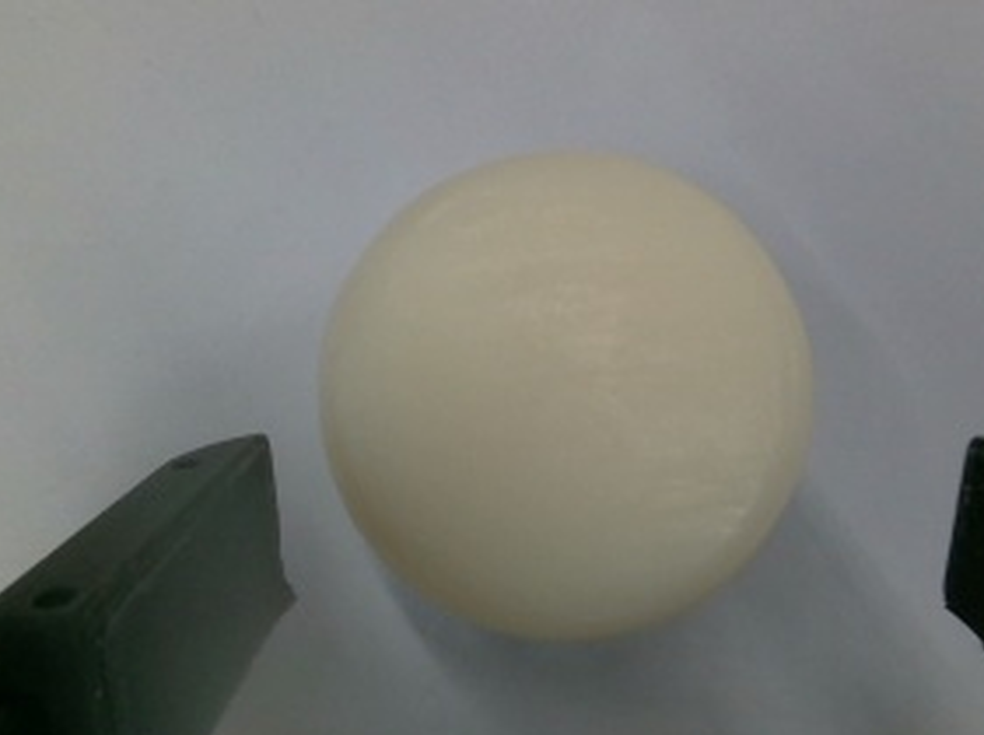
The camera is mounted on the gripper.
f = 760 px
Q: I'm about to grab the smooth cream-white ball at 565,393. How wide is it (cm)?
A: The smooth cream-white ball at 565,393: about 6 cm.
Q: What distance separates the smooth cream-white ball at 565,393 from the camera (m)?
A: 0.09 m.
